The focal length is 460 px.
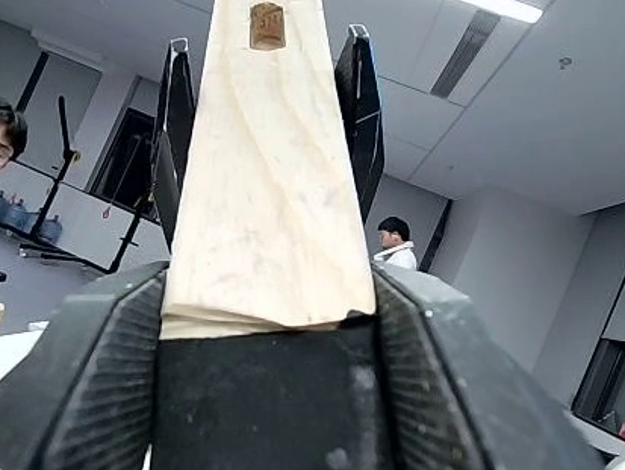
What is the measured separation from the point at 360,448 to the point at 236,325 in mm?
29

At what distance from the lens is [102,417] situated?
5.8 cm

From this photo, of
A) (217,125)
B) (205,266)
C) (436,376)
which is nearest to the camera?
(436,376)

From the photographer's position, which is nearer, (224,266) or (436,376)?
(436,376)

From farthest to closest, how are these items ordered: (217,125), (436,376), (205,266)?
(217,125), (205,266), (436,376)

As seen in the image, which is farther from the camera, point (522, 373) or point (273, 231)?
point (273, 231)

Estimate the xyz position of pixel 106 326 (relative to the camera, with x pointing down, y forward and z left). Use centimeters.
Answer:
(1.3, 6.3, 2.9)

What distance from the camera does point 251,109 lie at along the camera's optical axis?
0.11 meters

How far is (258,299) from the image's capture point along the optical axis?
0.08 meters

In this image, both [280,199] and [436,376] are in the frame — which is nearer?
[436,376]

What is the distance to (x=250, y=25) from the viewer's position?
0.437ft

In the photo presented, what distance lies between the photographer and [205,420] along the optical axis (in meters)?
0.07

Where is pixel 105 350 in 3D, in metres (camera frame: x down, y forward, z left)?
(0.016, 0.061, 0.029)

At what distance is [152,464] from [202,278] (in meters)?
0.03

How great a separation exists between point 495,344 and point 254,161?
0.06 metres

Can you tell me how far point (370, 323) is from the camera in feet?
0.27

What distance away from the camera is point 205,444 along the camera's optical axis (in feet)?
0.24

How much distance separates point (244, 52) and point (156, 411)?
0.310 ft

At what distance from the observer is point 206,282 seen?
0.271 feet

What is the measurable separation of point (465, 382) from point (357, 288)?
31mm

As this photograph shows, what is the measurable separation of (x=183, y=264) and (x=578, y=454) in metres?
0.07

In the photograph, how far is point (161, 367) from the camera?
0.08 metres

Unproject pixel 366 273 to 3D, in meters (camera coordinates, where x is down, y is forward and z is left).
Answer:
(0.007, 0.087, -0.010)
